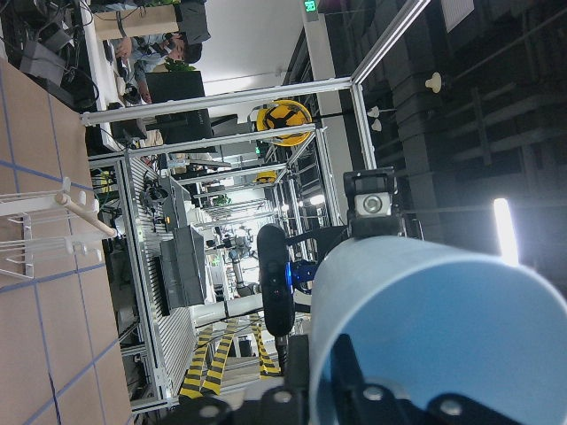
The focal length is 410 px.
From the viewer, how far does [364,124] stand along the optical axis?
134.5cm

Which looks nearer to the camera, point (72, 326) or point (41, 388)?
point (41, 388)

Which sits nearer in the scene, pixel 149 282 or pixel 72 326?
pixel 72 326

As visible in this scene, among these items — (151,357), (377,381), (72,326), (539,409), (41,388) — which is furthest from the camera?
(151,357)

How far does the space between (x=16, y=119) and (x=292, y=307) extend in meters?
0.846

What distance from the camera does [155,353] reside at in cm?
174.2

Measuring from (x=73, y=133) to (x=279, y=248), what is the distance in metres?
1.114

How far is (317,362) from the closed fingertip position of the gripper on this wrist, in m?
0.028

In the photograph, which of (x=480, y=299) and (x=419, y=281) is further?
(x=419, y=281)

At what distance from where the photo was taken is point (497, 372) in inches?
7.14

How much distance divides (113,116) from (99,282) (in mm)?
507

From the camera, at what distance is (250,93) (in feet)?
4.287

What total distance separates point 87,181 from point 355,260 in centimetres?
126.0

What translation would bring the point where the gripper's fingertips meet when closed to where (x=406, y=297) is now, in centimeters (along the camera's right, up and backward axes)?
(5.0, 1.4, -5.4)

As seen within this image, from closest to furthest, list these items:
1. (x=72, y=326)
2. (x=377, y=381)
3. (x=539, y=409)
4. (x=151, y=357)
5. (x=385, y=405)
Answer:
1. (x=385, y=405)
2. (x=539, y=409)
3. (x=377, y=381)
4. (x=72, y=326)
5. (x=151, y=357)

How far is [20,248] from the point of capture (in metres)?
0.783

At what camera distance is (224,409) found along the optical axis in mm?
116

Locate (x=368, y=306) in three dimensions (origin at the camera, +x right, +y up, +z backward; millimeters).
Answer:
(44, -49, -217)

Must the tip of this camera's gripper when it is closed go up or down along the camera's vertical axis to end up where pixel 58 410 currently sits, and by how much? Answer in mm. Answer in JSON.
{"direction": "down", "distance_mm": 345}

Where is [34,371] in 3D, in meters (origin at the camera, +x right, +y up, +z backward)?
(-0.475, -0.297, -0.772)

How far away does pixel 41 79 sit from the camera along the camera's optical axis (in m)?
1.047

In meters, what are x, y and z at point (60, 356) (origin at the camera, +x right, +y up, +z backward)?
(-0.490, -0.310, -0.892)

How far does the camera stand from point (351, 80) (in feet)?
4.285

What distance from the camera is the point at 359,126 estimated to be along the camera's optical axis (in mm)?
1351

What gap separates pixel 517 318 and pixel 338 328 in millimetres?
89

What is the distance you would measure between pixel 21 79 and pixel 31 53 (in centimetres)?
12.3

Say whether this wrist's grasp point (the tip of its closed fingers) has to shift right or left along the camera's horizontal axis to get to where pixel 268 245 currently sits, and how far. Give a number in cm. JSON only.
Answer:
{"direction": "left", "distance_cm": 2.6}
